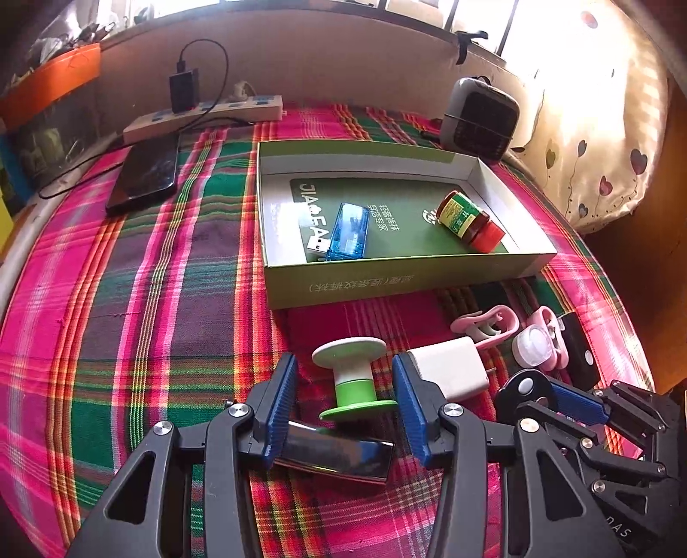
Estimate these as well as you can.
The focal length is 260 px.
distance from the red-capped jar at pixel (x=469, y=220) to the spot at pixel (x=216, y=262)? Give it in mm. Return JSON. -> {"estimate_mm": 186}
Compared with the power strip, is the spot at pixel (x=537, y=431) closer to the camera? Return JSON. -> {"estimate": true}
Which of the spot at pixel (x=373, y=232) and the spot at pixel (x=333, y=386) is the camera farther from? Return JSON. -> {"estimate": "spot at pixel (x=373, y=232)"}
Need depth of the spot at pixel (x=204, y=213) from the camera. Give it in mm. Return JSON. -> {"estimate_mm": 179}
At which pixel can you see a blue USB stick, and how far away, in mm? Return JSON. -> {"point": [346, 231], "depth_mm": 164}
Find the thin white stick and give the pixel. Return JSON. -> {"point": null}
